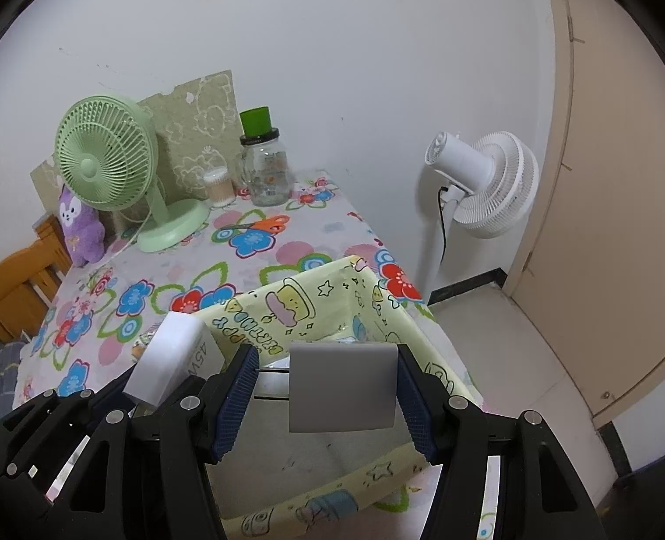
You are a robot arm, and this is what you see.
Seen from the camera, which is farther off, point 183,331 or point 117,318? Point 117,318
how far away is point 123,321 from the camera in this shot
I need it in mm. 306 millimeters
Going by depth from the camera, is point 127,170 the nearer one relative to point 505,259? Yes
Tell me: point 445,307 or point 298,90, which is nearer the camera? Point 298,90
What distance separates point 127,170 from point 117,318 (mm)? 226 millimeters
